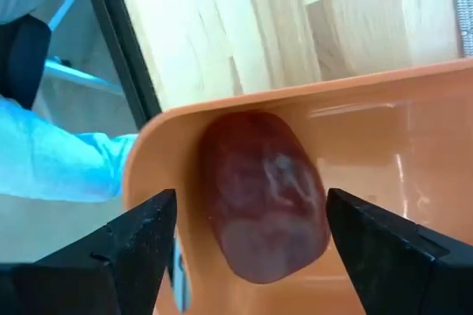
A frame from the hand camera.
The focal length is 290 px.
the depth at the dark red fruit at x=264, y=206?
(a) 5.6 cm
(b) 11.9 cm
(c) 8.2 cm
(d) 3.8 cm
b
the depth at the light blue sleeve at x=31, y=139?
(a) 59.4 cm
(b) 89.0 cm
a
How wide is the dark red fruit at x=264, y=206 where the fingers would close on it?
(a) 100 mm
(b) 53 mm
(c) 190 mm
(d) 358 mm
b
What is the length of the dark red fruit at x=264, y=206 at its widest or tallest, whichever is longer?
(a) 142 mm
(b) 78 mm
b
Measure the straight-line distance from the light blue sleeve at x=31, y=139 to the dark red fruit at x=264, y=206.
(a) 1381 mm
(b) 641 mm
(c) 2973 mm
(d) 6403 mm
b
